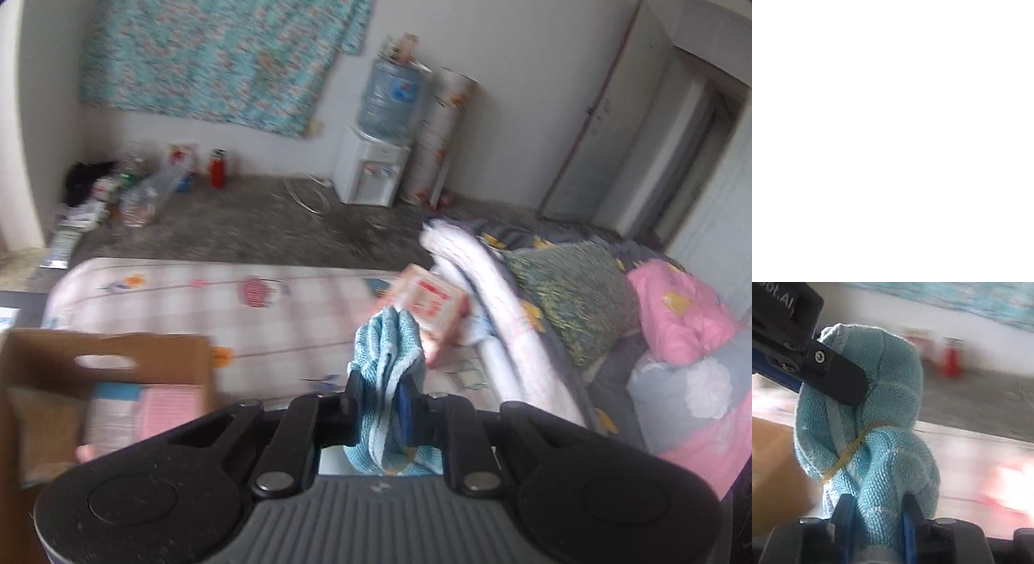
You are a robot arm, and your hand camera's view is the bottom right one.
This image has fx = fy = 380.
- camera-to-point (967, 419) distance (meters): 1.55
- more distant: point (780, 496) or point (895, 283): point (895, 283)
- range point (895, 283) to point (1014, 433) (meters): 0.95
